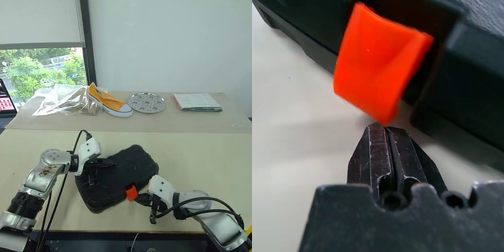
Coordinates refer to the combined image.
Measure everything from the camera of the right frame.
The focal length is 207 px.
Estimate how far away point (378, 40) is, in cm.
7.0
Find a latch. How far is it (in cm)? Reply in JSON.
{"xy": [379, 73], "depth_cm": 7.6}
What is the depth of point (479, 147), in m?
0.084
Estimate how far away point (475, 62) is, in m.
0.060
